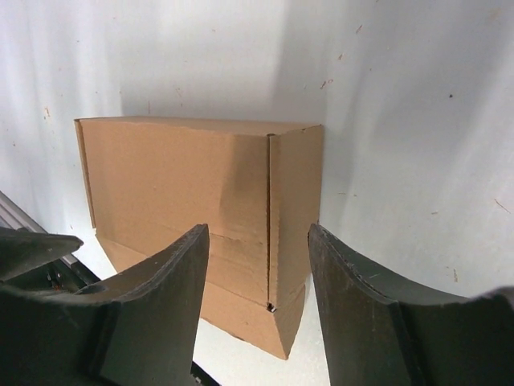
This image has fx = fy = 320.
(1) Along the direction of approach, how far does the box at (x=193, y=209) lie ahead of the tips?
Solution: Around 3.0 cm.
